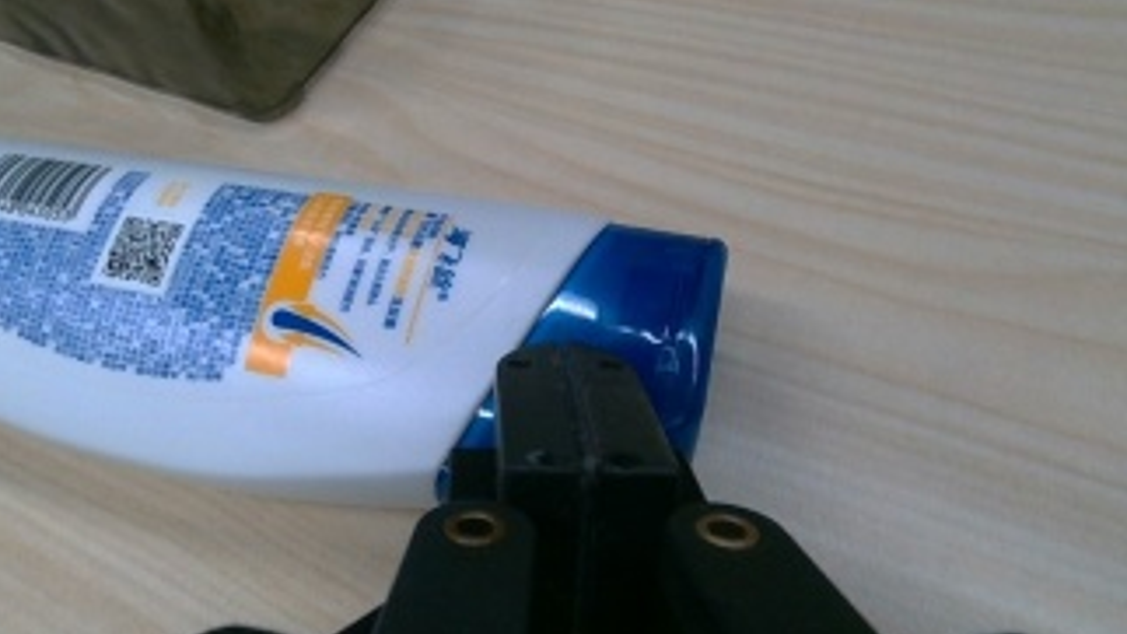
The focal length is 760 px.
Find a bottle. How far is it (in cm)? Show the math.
Pixel: (243, 327)
Endpoints: (240, 490), (280, 181)
Size in pixels = sqrt((280 - 240)**2 + (490 - 181)**2) = 312 px
True size ~ 5.4 cm
Distance = focal length * true size / size in pixels = 760 * 5.4 / 312 = 13.2 cm
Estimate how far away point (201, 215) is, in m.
0.132
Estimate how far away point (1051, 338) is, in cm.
14.0
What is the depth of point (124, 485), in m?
0.149
